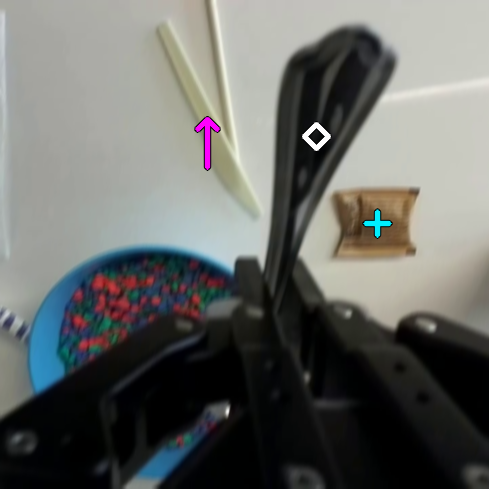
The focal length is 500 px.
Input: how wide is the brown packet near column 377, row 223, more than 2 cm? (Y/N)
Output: Y
